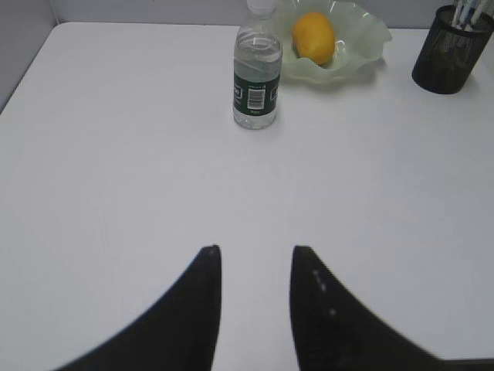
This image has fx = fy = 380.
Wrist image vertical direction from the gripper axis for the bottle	Up.
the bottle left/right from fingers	Right by 0.8 cm.
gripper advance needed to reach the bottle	35.2 cm.
